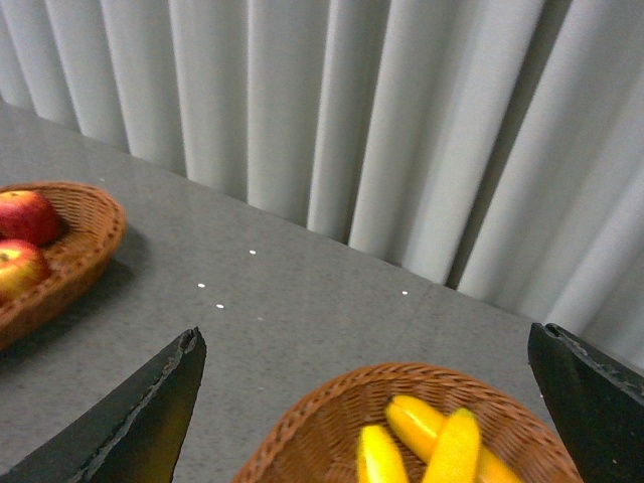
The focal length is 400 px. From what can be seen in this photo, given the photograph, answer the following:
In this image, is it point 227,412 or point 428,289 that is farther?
point 428,289

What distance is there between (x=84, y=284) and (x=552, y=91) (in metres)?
0.538

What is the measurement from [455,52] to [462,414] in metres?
0.372

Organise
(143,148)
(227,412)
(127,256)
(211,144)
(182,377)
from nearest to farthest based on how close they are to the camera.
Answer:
(182,377) < (227,412) < (127,256) < (211,144) < (143,148)

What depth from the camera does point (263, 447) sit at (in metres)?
0.289

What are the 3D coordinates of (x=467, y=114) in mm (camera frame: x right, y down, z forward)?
(160, -146, 441)

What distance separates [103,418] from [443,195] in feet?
1.586

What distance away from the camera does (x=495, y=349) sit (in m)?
0.471

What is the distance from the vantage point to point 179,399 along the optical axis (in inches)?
3.37

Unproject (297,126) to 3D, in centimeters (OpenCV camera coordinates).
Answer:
(-3.7, -17.6, 58.6)

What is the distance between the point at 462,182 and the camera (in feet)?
1.557

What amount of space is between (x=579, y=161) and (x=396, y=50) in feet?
0.763

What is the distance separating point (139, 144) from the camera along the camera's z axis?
0.751 meters

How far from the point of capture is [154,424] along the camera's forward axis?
7.6cm

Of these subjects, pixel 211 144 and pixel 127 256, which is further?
pixel 211 144

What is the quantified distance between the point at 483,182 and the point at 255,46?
1.119 feet

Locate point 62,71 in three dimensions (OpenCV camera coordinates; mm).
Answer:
(-510, -343, 780)

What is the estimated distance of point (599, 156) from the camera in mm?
418

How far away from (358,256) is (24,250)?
41.3 cm

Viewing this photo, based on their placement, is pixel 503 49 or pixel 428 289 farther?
pixel 428 289

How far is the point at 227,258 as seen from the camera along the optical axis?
563mm

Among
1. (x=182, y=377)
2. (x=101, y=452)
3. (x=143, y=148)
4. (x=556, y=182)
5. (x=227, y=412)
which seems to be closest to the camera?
(x=101, y=452)

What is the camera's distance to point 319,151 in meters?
0.554
